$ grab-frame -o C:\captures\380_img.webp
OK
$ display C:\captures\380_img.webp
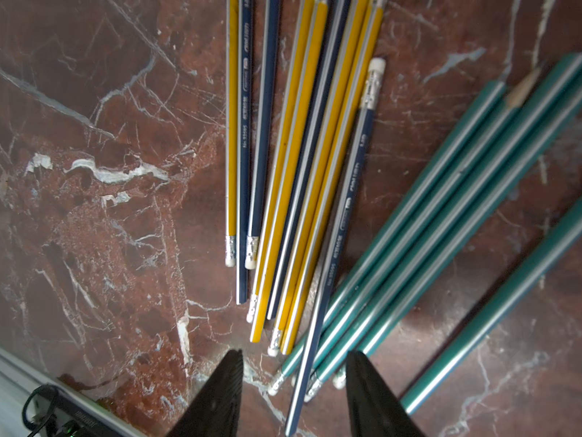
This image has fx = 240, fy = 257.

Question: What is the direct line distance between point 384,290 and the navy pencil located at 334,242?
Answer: 3.3 centimeters

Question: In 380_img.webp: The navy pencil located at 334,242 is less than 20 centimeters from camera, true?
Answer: yes

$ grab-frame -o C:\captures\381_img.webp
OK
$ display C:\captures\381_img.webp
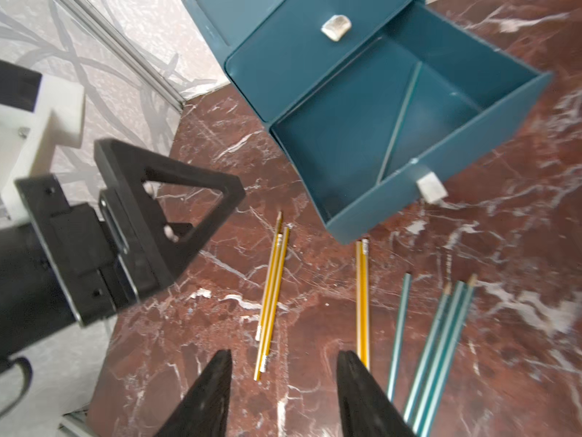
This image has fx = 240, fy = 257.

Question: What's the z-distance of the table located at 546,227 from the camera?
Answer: 25.4 centimeters

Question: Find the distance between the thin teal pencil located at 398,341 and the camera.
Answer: 26.9 centimeters

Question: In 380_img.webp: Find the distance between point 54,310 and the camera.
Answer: 26.7 centimeters

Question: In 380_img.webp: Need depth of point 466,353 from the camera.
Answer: 10.9 centimeters

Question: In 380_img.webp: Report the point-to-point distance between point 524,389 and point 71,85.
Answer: 33.8 centimeters

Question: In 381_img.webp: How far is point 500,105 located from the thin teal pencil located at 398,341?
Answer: 22.0 centimeters

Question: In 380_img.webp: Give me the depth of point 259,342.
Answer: 16.2 centimeters

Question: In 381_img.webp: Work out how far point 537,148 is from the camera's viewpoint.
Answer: 28.2 centimeters

